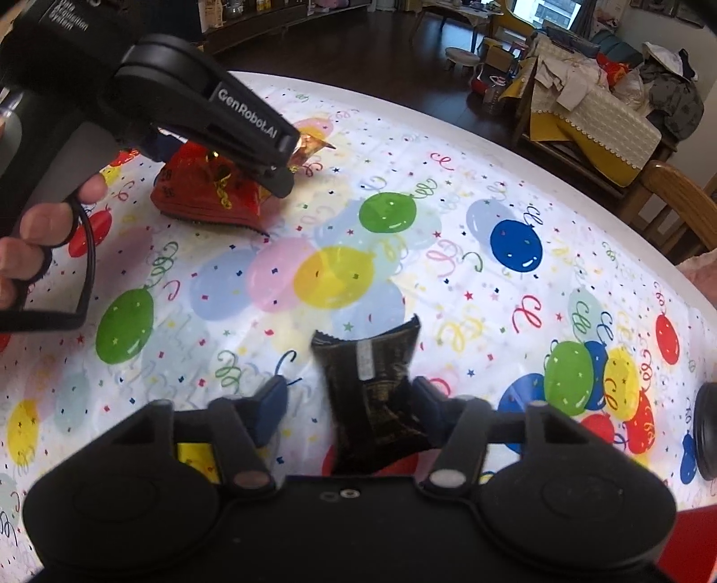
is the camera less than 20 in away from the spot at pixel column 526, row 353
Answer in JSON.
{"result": true}
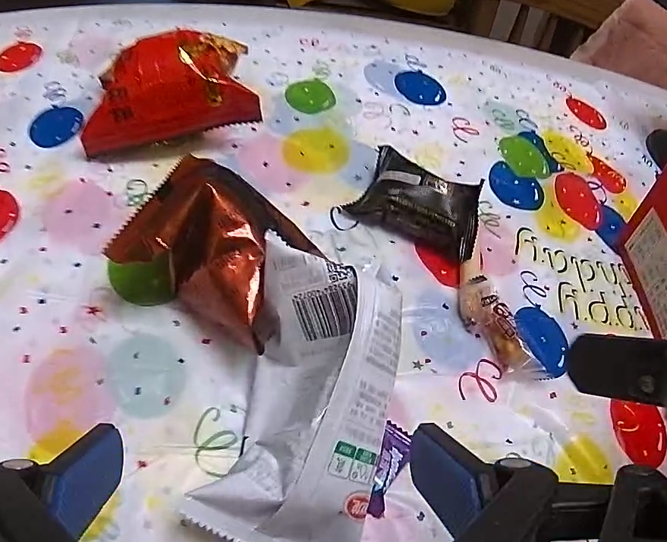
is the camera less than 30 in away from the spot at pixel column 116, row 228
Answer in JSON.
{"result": true}
